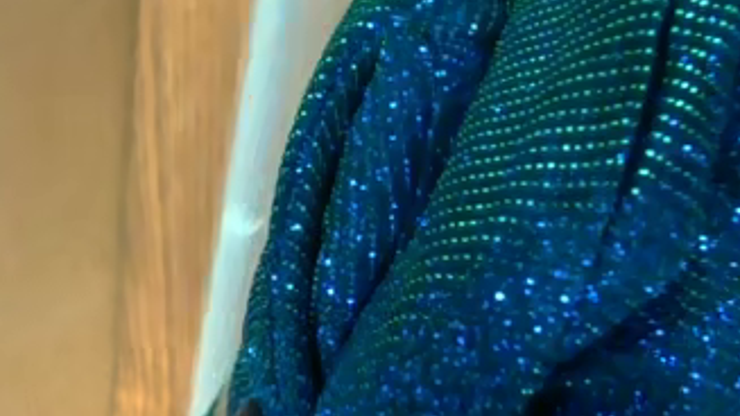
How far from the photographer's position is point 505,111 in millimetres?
80

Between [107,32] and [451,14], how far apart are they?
0.271 meters

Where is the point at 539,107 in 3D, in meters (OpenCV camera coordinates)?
(0.018, -0.011, 0.078)

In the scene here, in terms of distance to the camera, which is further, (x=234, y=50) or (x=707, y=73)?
(x=234, y=50)

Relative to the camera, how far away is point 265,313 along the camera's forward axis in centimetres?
8.5

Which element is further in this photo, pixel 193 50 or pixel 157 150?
pixel 157 150

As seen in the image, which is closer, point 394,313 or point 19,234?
point 394,313

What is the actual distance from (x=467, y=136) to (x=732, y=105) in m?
0.033

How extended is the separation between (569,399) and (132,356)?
1.265 ft

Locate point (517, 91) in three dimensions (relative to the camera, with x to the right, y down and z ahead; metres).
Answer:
(0.016, -0.013, 0.081)

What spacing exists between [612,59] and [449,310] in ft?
0.102

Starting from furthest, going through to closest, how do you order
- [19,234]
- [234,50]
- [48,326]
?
[48,326], [19,234], [234,50]

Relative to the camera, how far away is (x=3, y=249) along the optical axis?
332 mm

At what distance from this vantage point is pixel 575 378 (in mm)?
84

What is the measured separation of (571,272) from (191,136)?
0.288 meters

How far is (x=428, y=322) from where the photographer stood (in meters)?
0.071

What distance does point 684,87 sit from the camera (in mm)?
77

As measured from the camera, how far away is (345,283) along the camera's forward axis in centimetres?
8.0

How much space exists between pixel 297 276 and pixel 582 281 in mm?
31

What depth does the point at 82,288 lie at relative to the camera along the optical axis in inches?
15.35

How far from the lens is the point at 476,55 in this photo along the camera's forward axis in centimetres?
9.1

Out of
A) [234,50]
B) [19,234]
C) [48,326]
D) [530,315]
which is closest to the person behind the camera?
[530,315]

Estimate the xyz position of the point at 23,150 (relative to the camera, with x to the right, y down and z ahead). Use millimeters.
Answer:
(-154, -26, 317)
